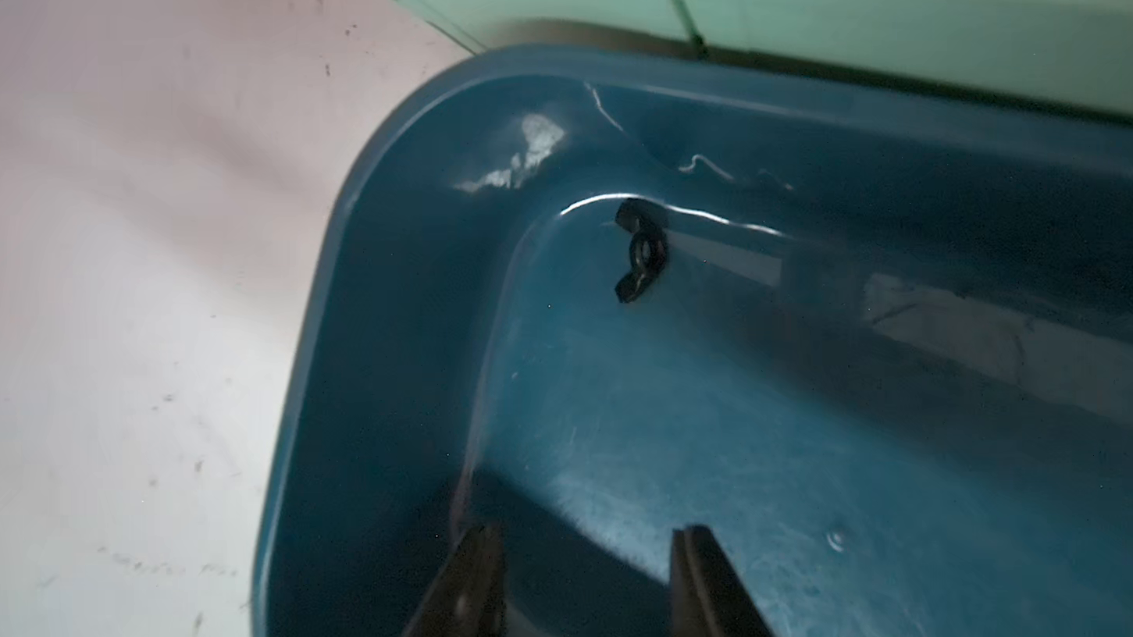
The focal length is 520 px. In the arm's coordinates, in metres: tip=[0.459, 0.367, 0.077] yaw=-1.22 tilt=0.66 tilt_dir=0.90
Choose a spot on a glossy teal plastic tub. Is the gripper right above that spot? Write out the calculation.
Glossy teal plastic tub: pixel (984, 364)
Spot straight below the gripper: (675, 467)
Gap right in the image ≈ 0.074 m
Gap up in the image ≈ 0.030 m
Image right, in the arm's axes = (cos(yaw), sin(yaw)) = (cos(-1.22), sin(-1.22)) = (0.344, -0.939)
Image up, in the arm's axes = (-sin(yaw), cos(yaw)) = (0.939, 0.344)
Move = gap right * image right + gap up * image up = 0.074 * (0.344, -0.939) + 0.030 * (0.939, 0.344) = (0.054, -0.059) m
Target = tip + move = (0.459, 0.367) + (0.054, -0.059) = (0.513, 0.308) m
Distance to move = sqrt(0.054^2 + (-0.059)^2) = 0.080 m
Lined up (within 0.02 m)? 0.080 >= 0.02, so no
